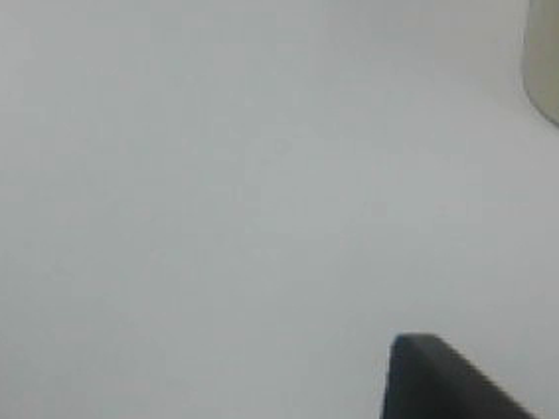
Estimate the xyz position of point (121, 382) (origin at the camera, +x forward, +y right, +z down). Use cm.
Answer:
(34.8, -5.6, 6.1)

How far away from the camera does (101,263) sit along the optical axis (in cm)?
37.0

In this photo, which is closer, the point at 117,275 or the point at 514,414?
the point at 514,414

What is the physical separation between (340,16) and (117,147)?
122 millimetres

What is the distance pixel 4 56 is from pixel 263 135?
11.8cm

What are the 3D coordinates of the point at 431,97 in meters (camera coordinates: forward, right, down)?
(0.428, 0.064, -0.048)

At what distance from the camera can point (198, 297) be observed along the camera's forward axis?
368 mm

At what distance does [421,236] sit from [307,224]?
4.4 centimetres

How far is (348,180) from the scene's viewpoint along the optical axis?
1.316 feet

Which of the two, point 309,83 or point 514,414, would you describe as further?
point 309,83

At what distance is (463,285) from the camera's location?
383 mm

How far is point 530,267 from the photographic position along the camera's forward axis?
39.0 cm

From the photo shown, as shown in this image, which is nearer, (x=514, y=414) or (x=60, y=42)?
(x=514, y=414)

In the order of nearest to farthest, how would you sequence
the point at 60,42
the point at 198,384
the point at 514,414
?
1. the point at 514,414
2. the point at 198,384
3. the point at 60,42

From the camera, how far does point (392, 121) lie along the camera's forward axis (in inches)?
16.49

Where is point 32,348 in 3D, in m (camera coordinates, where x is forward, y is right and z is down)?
(0.350, -0.088, 0.050)

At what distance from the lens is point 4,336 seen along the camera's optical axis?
35.1 centimetres

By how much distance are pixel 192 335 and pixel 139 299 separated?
2.4 centimetres

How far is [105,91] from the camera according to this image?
1.349ft

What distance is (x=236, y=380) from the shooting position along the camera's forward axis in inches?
13.91

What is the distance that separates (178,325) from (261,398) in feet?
0.13

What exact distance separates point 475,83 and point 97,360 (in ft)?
0.66

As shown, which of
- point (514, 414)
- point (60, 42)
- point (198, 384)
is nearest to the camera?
point (514, 414)
